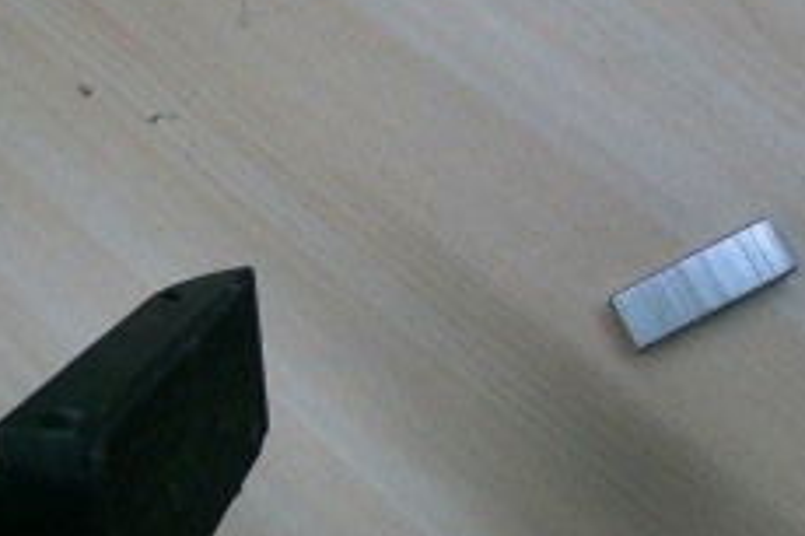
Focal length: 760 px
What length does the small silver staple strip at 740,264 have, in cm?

4 centimeters.

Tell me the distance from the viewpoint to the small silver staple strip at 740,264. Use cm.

15 centimeters.

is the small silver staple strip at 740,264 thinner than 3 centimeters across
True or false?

True.

